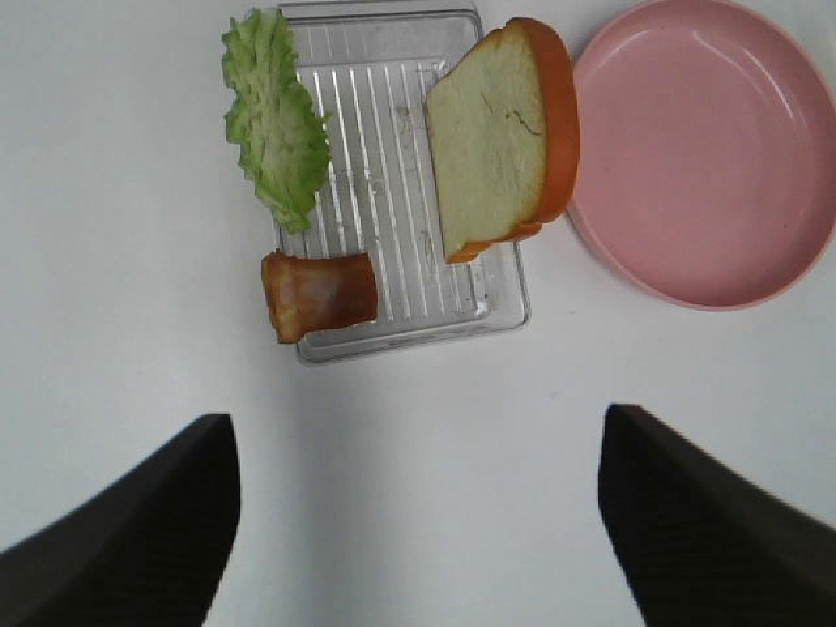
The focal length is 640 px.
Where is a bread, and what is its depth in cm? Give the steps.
Position in the image: (503, 111)
Edges: (492, 32), (518, 238)
Apparent size = √((518 − 492)² + (238 − 32)²) = 208 px
Physical size ≈ 10.1 cm
Distance = focal length × physical size / apparent size = 640 × 10.1 / 208 = 31.1 cm
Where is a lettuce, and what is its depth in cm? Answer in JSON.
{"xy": [271, 118], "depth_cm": 34.4}
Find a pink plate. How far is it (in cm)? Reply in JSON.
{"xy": [707, 190], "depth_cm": 44.9}
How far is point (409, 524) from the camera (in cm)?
38.9
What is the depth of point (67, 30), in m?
0.372
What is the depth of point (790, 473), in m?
0.449
